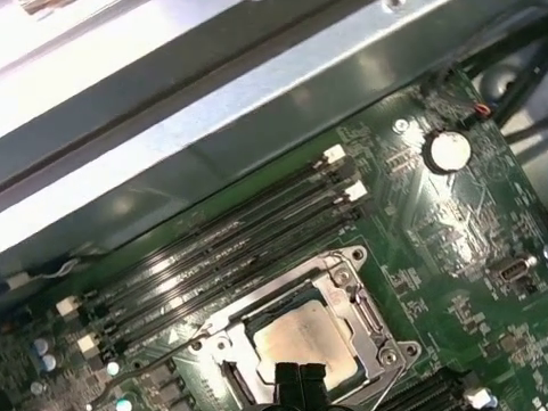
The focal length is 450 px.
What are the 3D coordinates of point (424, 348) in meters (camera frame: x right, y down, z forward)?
(0.076, 0.073, 0.229)

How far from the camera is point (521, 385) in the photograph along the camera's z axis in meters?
0.228

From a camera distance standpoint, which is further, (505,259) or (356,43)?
(505,259)

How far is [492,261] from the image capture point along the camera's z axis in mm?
231

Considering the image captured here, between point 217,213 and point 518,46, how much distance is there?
0.189 metres

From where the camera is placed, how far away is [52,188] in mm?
83

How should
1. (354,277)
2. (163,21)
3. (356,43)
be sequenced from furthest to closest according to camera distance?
(163,21)
(354,277)
(356,43)

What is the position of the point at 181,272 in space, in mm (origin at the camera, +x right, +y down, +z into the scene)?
(-47, 34, 229)

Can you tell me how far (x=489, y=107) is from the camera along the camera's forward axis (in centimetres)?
21.7

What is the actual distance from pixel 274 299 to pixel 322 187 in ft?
0.202

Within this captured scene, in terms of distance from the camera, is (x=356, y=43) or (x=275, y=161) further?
(x=275, y=161)

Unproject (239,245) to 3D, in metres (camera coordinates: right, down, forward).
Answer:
(-0.017, 0.020, 0.229)

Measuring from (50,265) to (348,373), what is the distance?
149 millimetres

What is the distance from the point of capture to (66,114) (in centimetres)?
8.2

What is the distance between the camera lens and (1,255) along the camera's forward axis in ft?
0.282

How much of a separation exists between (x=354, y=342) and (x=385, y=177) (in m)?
0.084

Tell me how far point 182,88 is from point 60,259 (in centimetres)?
15.3

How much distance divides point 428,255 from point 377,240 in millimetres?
27

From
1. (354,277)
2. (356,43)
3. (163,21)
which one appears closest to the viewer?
(356,43)

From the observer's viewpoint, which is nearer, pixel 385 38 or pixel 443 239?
pixel 385 38

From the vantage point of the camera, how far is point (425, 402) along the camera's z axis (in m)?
0.224

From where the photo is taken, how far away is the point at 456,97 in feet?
0.760

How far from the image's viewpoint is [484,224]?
231 millimetres
